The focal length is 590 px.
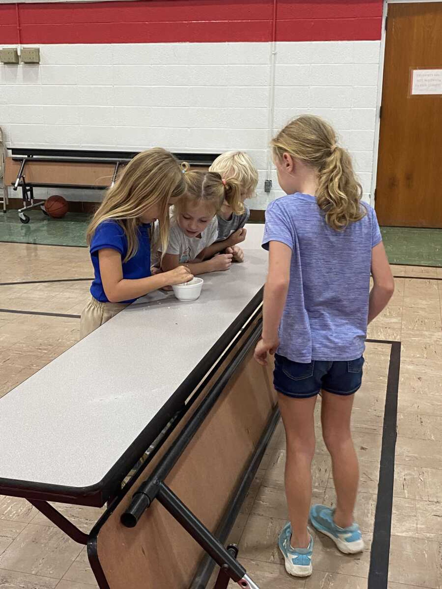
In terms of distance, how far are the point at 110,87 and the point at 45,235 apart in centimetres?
183

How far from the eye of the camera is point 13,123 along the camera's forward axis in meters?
6.90

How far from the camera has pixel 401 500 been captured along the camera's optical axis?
6.67 ft

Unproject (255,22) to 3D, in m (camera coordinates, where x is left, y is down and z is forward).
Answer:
(-0.35, -2.72, 5.93)

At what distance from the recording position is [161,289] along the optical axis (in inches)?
82.2

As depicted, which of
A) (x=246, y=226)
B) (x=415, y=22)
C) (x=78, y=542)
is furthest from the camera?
(x=415, y=22)

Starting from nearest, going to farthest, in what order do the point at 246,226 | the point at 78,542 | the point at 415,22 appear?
the point at 78,542, the point at 246,226, the point at 415,22

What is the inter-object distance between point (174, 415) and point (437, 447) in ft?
4.41

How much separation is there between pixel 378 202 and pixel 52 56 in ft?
12.9

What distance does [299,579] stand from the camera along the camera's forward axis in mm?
1691

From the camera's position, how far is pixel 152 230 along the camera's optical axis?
2039 millimetres

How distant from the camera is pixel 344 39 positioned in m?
5.77

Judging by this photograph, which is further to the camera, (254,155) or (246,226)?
(254,155)

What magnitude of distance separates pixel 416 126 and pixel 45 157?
400cm

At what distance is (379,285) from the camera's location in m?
1.63

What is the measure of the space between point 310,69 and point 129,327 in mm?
4978

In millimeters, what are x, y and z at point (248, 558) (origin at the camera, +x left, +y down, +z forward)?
(-84, 791, 1768)

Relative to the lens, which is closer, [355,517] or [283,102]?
[355,517]

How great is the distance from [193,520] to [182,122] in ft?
18.6

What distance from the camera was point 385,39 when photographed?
5883mm

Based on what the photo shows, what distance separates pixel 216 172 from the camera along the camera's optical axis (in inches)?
86.0

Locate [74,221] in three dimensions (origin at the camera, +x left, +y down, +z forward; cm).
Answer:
(169, -85, 684)
